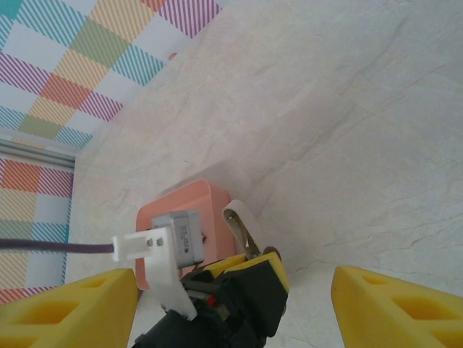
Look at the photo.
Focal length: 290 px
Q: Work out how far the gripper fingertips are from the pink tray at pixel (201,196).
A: 13.5 in.
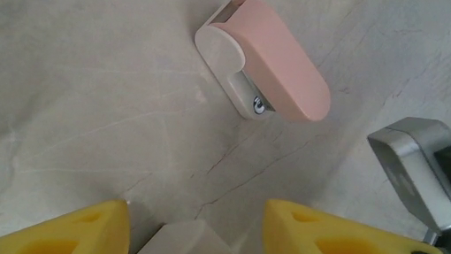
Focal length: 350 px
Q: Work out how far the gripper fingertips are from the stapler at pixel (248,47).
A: 2.9 in.
